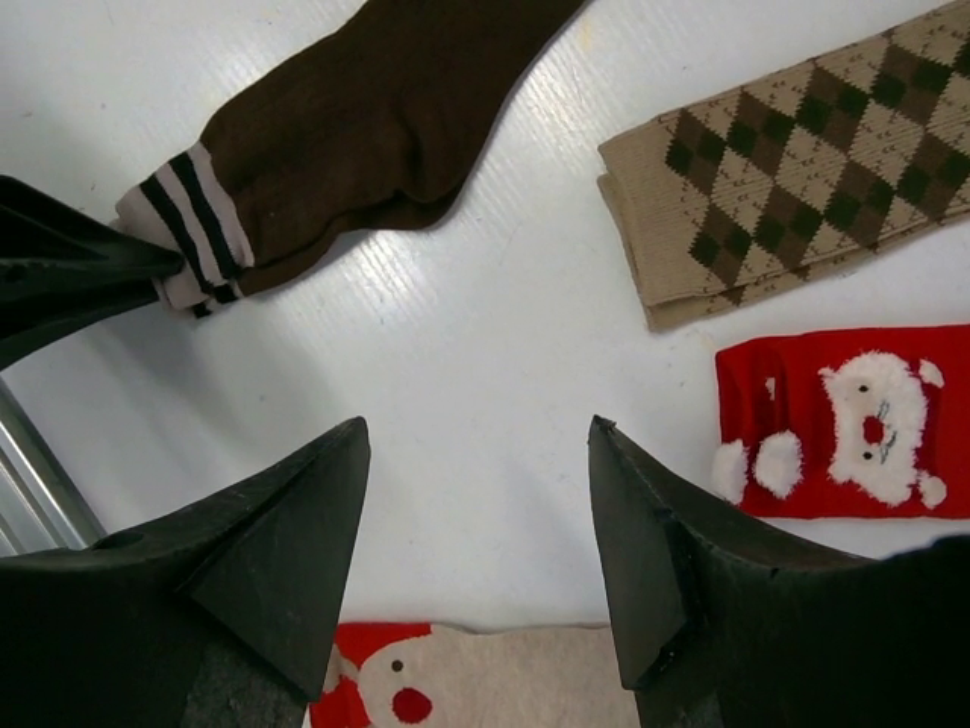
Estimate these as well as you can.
Someone sees this photo reflected in a mirror. Which half, right or left, should they look at to find the brown sock at (769, 185)?
=> left
Say the brown sock at (769, 185) is blown rightward. Does it drift toward the edge or the middle of the image?
=> the edge
Someone sees this photo reflected in a mirror. Which half, right or left, should they look at to find the red sock at (843, 423)?
=> left
Suppose the image were accidentally flipped left-to-right. On which side of centre would the red sock at (843, 423) then be, right or left?
=> left
Counting pixel rows from the top of the image, which of the red sock at (843, 423) or the brown sock at (769, 185) has the lower row index?
=> the brown sock
